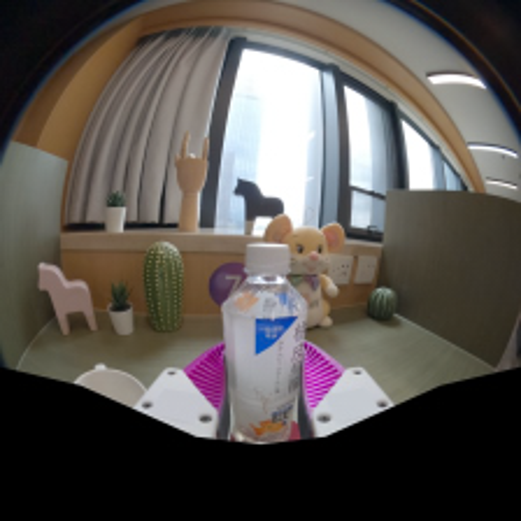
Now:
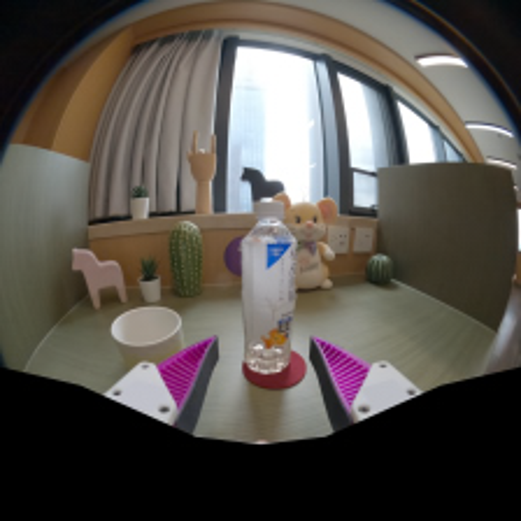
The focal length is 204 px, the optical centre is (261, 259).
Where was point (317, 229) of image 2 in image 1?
[322, 261]
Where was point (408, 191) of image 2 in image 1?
[419, 219]
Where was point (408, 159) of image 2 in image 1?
[408, 180]
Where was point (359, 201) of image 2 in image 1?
[356, 221]
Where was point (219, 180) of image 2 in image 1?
[209, 191]
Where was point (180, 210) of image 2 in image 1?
[162, 222]
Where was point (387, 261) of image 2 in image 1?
[391, 295]
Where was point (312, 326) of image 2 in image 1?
hidden
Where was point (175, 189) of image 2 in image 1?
[159, 198]
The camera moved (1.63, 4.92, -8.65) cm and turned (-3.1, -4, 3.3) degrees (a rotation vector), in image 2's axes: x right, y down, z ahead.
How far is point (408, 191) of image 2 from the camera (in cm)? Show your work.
In image 1: (419, 219)
Lens distortion: too large to triangulate
Depth by eye ≈ 49.6 cm
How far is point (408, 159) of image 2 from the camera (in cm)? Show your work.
In image 1: (408, 180)
Lens distortion: too large to triangulate
Depth by eye ≈ 128.6 cm
